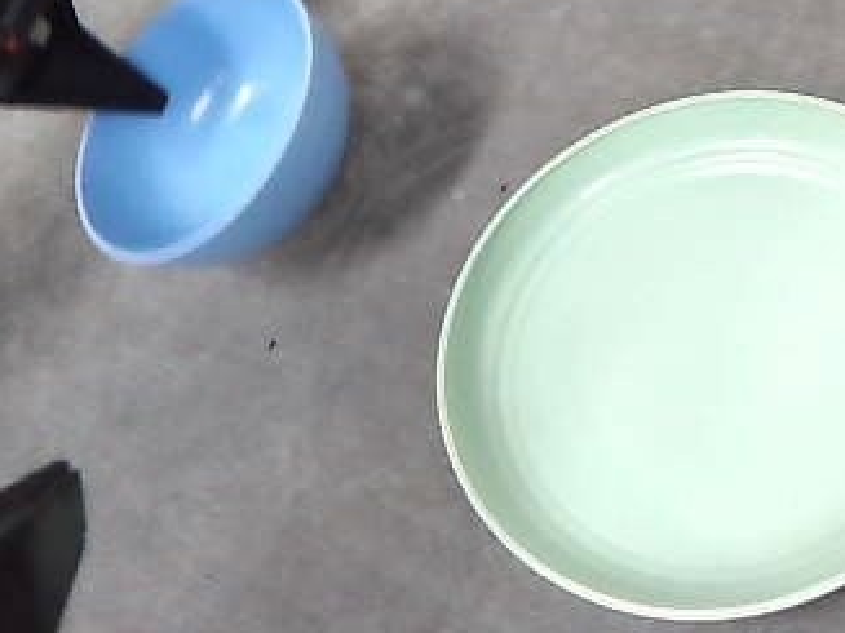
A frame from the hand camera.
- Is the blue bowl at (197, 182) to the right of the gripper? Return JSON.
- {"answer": false}
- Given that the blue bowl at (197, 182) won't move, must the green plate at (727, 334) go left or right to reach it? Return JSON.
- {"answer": "left"}
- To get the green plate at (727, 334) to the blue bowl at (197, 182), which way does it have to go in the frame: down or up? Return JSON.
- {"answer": "up"}
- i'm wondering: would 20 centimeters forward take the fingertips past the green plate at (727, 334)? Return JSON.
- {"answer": false}
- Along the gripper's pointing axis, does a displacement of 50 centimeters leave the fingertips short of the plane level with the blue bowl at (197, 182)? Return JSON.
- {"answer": false}
